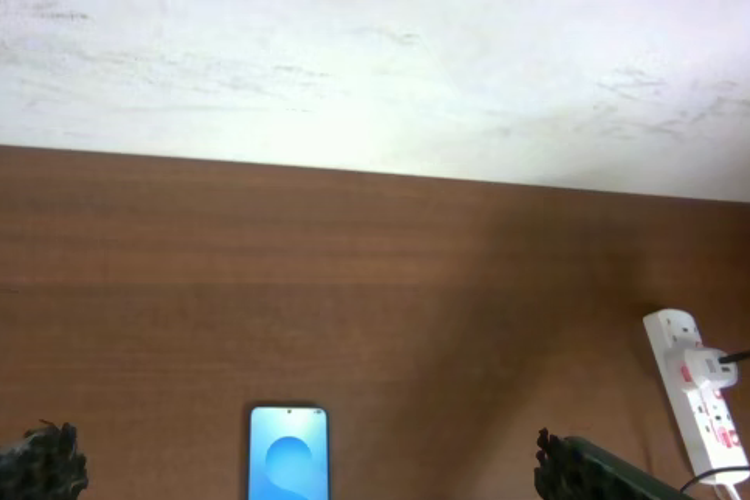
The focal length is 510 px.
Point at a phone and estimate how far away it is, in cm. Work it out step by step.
Position in the image: (286, 455)
Edges: (249, 482), (328, 482)
Span in pixels = 328 - 249 = 79 px
True span ≈ 7.2 cm
Distance from the camera = focal length × true span / span in pixels = 510 × 7.2 / 79 = 46.5 cm
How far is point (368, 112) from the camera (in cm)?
52.6
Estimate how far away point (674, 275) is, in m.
0.711
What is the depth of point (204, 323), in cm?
49.7
